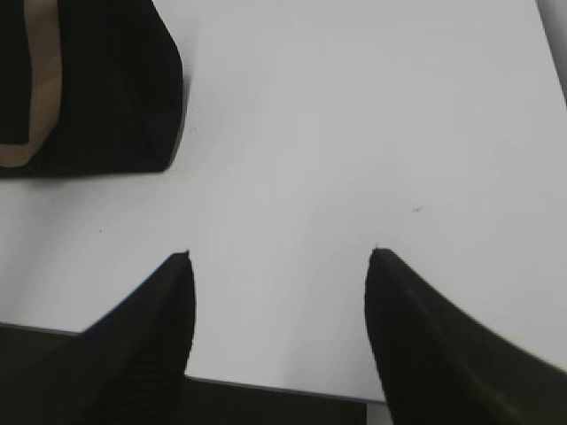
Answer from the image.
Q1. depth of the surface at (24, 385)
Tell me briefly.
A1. Its depth is about 0.064 meters.

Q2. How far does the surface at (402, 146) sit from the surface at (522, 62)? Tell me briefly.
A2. It comes to 0.215 meters.

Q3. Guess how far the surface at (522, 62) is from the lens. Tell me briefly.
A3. About 0.558 meters.

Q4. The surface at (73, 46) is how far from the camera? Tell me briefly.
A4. 0.352 meters.

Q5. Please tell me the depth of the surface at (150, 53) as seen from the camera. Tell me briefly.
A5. 0.424 meters from the camera.

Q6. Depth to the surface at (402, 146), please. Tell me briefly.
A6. It's 0.492 meters away.

